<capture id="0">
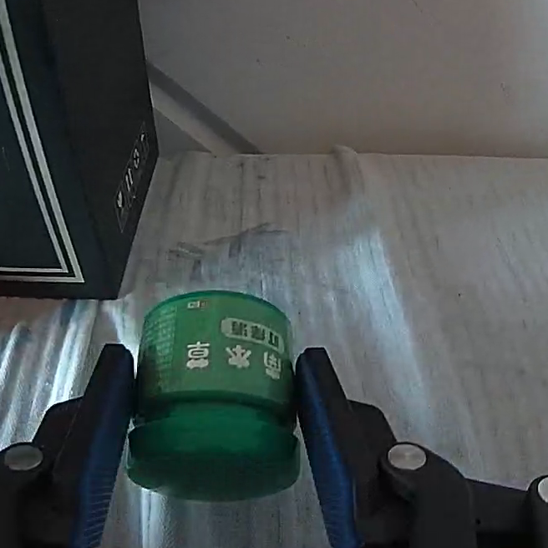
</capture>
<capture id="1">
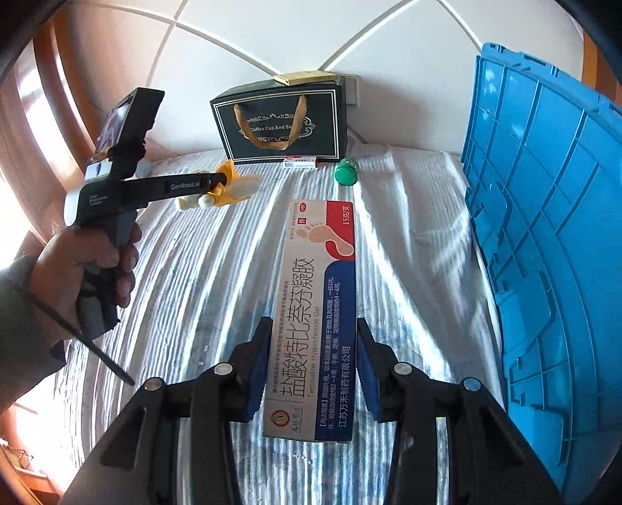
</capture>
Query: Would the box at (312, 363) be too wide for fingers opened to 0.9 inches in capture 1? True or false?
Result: true
